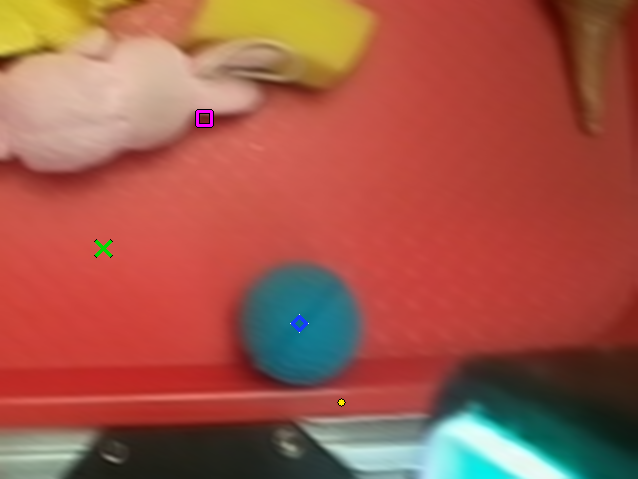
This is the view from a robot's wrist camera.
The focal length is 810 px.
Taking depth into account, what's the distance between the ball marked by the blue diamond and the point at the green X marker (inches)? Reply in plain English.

A string stretched from the ball marked by the blue diamond to the point at the green X marker would measure 3.0 in.

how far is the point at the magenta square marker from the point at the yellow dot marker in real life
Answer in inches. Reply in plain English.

The real-world distance between the point at the yellow dot marker and the point at the magenta square marker is approximately 4.4 in.

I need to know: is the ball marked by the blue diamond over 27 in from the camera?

nope

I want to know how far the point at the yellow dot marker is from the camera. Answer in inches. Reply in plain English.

The distance between the lens and the point at the yellow dot marker is 11.3 in.

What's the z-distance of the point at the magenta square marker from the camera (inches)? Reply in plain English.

Along the camera's viewing axis, the point at the magenta square marker is 11.7 in out.

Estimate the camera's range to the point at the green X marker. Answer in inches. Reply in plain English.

Looking through the camera, the point at the green X marker is about 11.3 in away.

